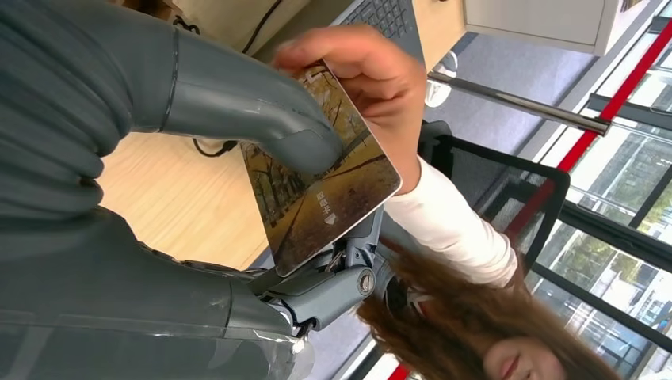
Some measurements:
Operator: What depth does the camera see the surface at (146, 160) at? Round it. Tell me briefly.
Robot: The depth of the surface at (146, 160) is 16 inches.
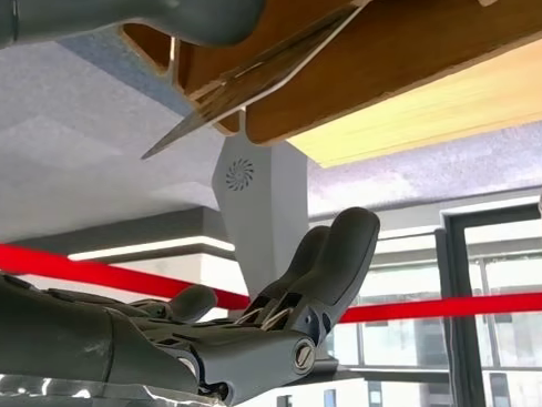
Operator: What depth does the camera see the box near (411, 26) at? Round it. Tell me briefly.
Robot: The depth of the box near (411, 26) is 6 inches.
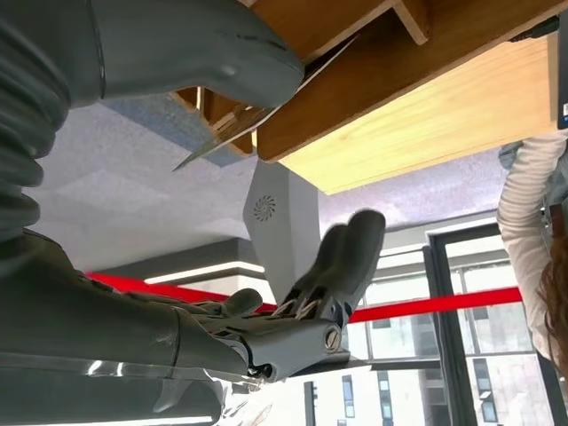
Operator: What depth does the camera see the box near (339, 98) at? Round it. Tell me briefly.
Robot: The depth of the box near (339, 98) is 7 inches.
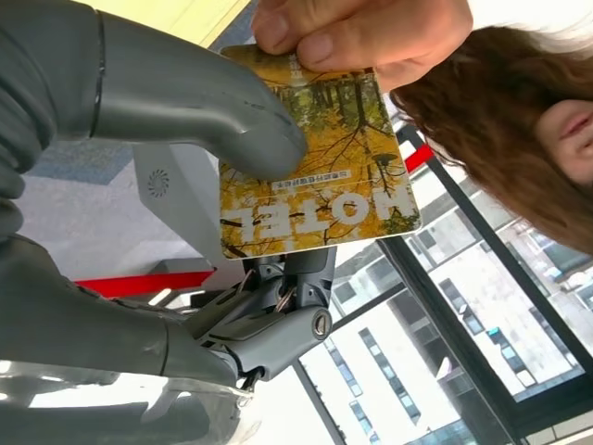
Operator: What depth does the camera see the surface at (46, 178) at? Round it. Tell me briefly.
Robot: The depth of the surface at (46, 178) is 68 inches.
